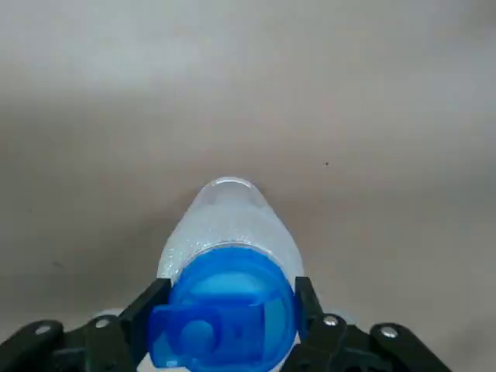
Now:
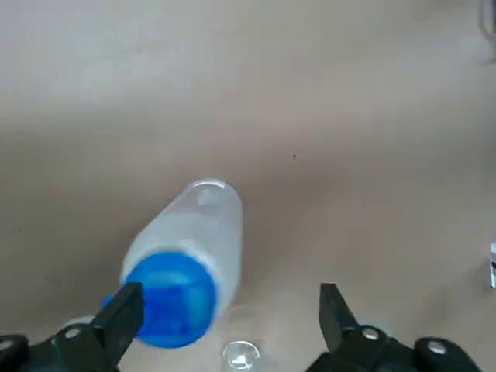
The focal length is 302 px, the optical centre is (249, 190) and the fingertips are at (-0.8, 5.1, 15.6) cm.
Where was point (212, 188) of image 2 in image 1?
[242, 186]
